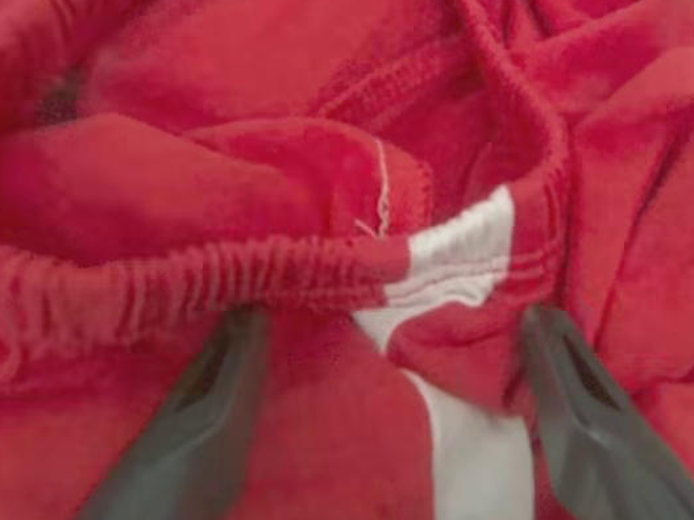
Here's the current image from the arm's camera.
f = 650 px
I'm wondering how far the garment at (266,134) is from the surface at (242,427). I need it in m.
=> 0.052 meters
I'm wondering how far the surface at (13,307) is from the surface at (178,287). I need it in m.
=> 0.022 meters
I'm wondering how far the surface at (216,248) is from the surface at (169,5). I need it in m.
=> 0.055 meters
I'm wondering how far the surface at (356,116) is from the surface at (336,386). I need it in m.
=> 0.051 meters
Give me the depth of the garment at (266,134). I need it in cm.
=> 11.2 centimeters
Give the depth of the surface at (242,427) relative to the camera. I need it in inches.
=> 3.3 inches
